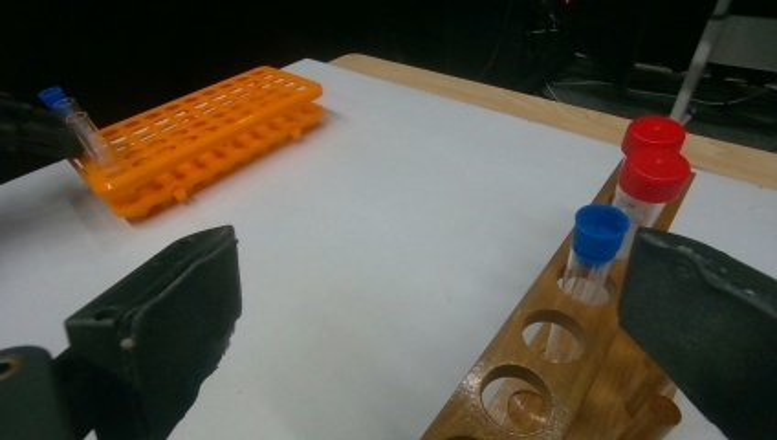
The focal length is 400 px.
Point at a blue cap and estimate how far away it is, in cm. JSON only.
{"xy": [600, 219], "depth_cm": 13.6}
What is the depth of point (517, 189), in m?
0.34
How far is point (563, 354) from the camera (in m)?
0.16
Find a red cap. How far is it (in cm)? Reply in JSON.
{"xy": [656, 169], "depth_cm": 14.0}
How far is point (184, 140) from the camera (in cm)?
37.9
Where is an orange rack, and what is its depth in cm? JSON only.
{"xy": [178, 145], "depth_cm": 36.9}
